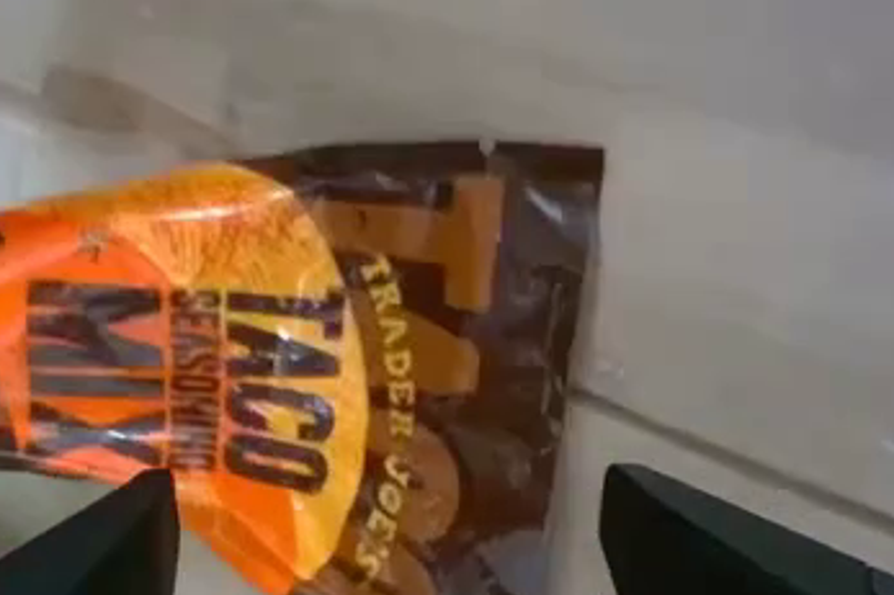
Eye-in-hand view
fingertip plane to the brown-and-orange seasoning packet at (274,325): 3.1 centimeters.
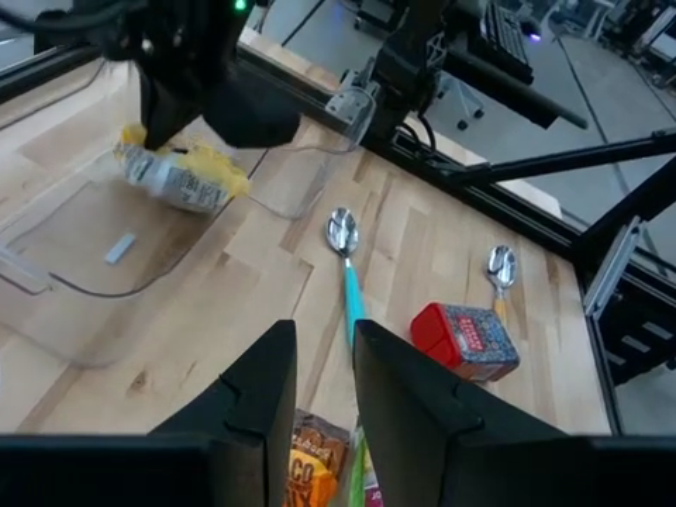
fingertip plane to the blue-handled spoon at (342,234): 39.5 centimeters.
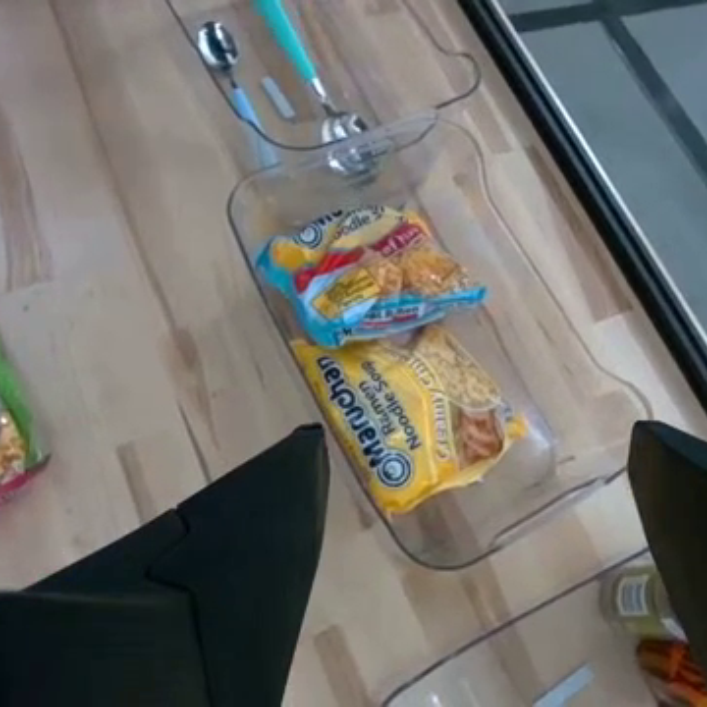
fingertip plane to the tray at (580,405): 34.3 centimeters.
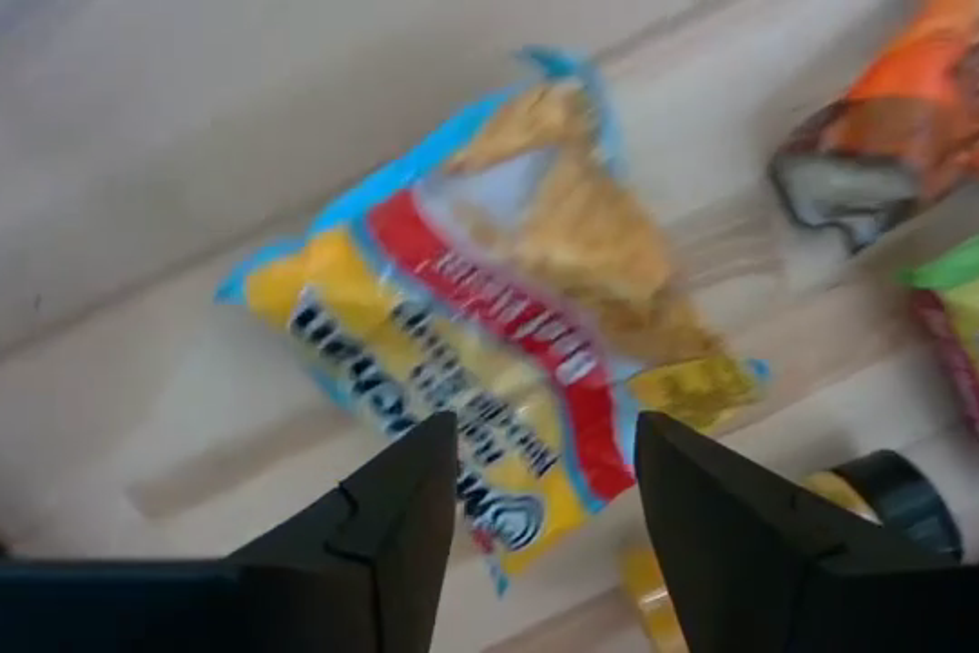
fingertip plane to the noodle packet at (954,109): 7.9 centimeters.
